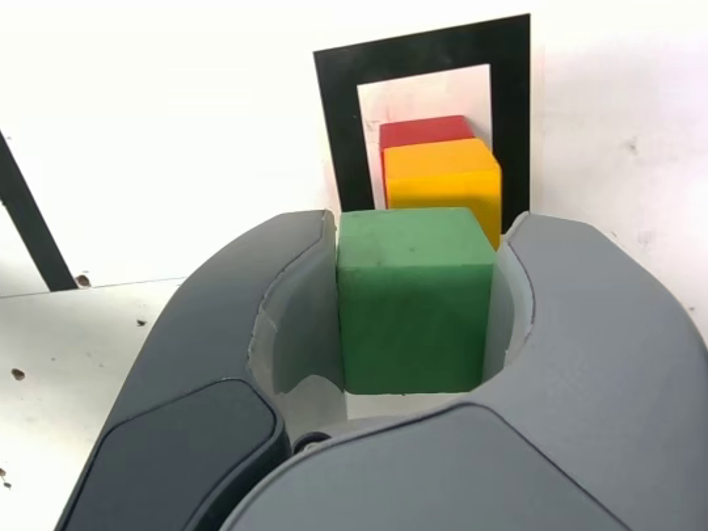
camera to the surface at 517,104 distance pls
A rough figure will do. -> approx. 10 inches
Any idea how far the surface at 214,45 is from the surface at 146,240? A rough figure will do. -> approx. 5 inches
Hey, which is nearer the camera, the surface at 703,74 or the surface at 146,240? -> the surface at 703,74
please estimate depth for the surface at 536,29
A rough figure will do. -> approx. 9 inches
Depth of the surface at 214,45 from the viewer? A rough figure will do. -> approx. 9 inches
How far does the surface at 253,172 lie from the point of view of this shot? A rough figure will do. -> approx. 10 inches
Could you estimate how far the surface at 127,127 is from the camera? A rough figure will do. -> approx. 10 inches
